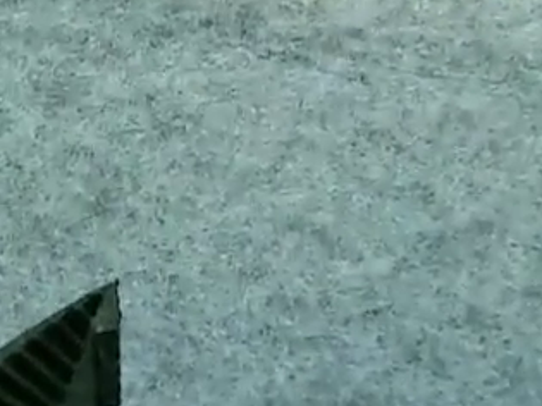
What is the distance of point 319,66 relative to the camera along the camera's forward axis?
0.638 feet

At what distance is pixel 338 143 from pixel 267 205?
0.075 feet

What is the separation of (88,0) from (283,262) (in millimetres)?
85

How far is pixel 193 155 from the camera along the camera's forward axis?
185mm

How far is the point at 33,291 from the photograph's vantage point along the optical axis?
173mm

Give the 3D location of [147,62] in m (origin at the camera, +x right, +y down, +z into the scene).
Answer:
(-0.031, -0.035, 0.193)

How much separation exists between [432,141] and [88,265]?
85 millimetres

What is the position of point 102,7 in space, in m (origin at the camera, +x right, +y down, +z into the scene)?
(-0.043, -0.051, 0.198)

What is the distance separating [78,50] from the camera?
7.61 inches

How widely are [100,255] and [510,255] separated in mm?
92

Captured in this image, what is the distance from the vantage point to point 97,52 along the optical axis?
193 millimetres

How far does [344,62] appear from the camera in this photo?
195 millimetres

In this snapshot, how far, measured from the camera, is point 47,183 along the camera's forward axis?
18.1 cm

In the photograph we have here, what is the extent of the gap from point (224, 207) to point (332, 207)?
0.082 ft

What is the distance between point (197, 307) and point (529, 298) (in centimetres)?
7.2

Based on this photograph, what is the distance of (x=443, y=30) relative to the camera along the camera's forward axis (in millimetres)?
199

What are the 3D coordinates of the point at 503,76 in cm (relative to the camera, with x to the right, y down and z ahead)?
(5.5, -3.0, 19.6)

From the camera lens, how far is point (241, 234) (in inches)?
7.07
